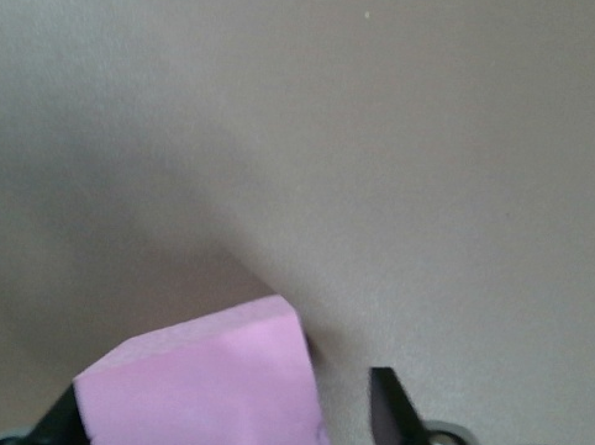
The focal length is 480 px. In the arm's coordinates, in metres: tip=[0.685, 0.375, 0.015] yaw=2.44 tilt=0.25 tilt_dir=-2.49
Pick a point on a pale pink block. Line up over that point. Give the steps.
Pale pink block: pixel (200, 409)
Where the gripper would land: (239, 378)
Error right in the image ≈ -0.010 m
Error up in the image ≈ 0.003 m
Image right, in the arm's axes = (cos(yaw), sin(yaw)) = (cos(2.44), sin(2.44)) = (-0.764, 0.645)
Image up, in the arm's axes = (-sin(yaw), cos(yaw)) = (-0.645, -0.764)
Move = error right × image right + error up × image up = -0.010 × (-0.764, 0.645) + 0.003 × (-0.645, -0.764) = (0.006, -0.009) m
New position = tip + move = (0.685, 0.375) + (0.006, -0.009) = (0.691, 0.366) m
Length of the move = √(0.006² + (-0.009)²) = 0.011 m
Lined up before the move (within 0.02 m)? 0.011 < 0.02, so yes
